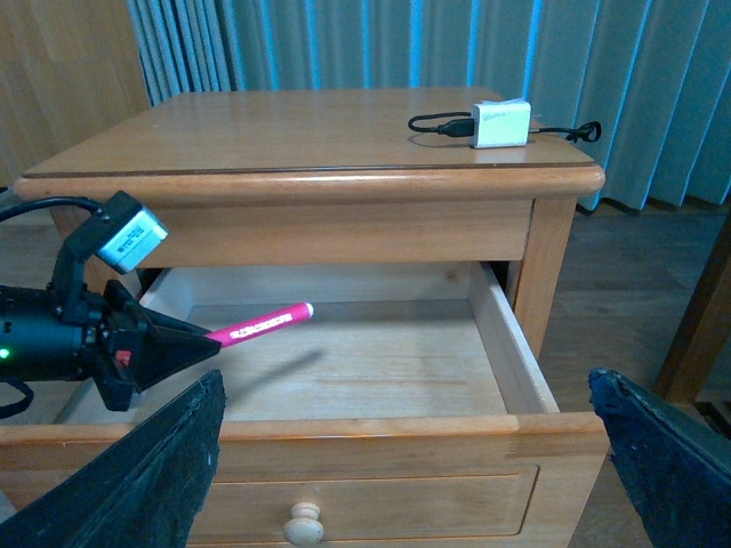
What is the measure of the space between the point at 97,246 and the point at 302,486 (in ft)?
0.631

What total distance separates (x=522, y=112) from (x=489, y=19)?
1133mm

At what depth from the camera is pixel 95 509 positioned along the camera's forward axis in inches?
2.39

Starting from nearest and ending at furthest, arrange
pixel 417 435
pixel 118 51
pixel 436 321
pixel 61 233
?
pixel 417 435 → pixel 61 233 → pixel 436 321 → pixel 118 51

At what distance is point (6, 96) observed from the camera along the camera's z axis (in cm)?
139.4

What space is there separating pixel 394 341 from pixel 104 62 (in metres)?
1.339

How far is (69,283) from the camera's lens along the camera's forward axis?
272 mm

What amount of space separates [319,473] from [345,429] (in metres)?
0.037

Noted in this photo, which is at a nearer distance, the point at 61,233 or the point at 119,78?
the point at 61,233

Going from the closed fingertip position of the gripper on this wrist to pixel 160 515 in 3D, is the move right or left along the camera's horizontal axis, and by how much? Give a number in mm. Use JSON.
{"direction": "left", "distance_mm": 42}

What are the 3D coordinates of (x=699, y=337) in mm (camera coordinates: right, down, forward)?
(519, 90, 700)

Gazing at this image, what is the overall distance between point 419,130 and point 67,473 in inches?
14.79

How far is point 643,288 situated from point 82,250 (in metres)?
1.312

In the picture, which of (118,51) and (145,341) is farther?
(118,51)

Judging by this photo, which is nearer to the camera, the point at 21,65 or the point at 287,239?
the point at 287,239

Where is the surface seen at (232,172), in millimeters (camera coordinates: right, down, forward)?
(-107, -86, 364)

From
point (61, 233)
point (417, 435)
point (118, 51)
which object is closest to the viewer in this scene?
point (417, 435)

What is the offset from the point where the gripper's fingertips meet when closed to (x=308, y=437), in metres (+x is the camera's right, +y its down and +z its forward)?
(-0.040, 0.066, 0.154)

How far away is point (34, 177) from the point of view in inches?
14.22

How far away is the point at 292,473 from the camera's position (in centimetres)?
27.0

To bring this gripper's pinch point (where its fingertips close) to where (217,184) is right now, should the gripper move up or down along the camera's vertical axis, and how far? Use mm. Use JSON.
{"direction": "up", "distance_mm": 98}

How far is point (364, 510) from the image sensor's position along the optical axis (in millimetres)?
291

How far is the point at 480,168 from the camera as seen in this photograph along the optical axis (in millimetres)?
370

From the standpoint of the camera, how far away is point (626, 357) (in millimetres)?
966

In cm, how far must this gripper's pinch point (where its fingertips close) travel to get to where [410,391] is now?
34.6

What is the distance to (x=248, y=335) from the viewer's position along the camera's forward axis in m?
0.369

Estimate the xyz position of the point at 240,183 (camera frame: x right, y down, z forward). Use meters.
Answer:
(-0.100, -0.077, 0.360)
